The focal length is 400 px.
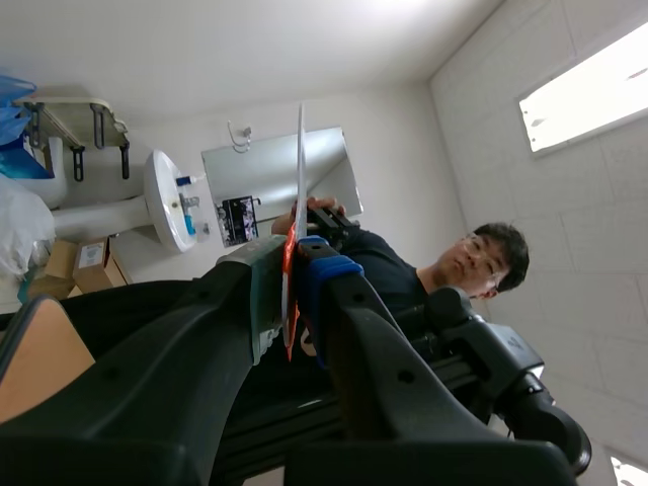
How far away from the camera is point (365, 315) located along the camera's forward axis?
0.083 meters

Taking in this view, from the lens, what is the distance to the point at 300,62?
191.5 centimetres

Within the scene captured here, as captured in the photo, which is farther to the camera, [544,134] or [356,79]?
[356,79]

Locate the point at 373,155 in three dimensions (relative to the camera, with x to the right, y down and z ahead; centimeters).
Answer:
(26.4, -52.6, 244.9)

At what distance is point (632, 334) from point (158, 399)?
1976 millimetres

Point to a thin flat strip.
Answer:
(301,163)

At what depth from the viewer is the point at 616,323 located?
5.327 ft

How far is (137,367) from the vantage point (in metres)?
0.065

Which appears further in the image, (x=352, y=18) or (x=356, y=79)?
(x=356, y=79)

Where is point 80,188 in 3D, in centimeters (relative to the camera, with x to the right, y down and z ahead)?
(-140.1, -29.0, 219.6)

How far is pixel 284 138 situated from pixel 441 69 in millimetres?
1007

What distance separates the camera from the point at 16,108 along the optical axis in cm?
151.6

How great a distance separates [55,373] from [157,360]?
60.0cm

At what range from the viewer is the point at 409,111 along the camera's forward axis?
8.071 feet

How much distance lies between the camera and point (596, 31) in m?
1.360

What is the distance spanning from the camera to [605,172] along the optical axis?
1.484 meters

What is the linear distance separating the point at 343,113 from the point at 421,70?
0.509m

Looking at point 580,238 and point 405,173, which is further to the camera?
point 405,173
